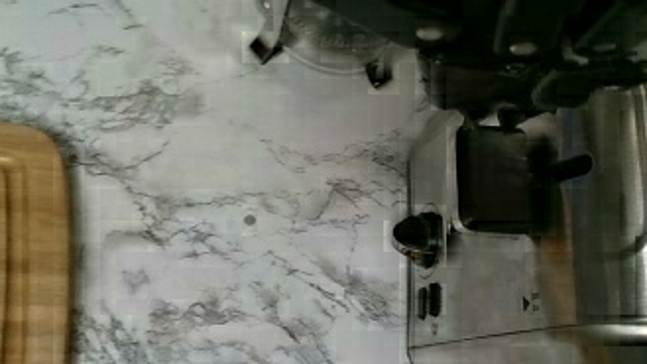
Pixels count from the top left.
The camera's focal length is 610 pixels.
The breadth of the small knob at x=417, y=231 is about 2.3cm.
